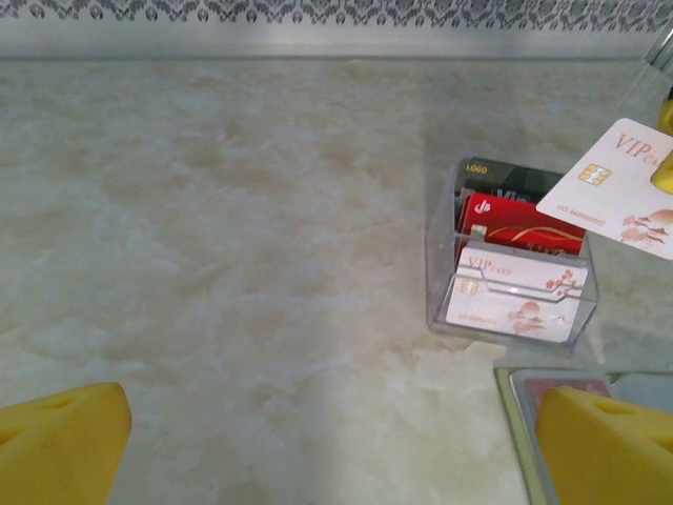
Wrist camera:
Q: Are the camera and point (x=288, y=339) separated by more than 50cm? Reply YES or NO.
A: NO
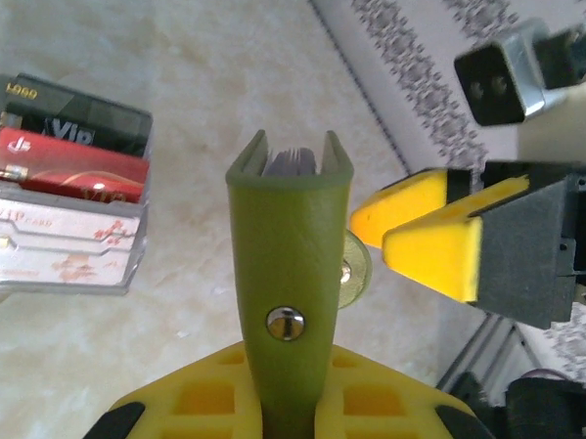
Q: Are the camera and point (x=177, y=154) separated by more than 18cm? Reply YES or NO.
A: YES
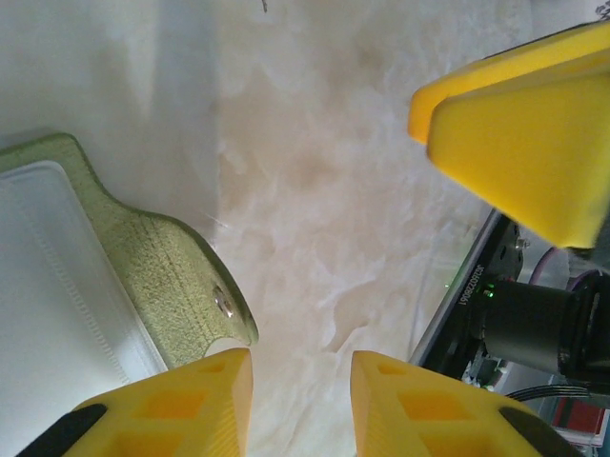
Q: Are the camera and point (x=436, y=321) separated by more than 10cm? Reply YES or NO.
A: YES
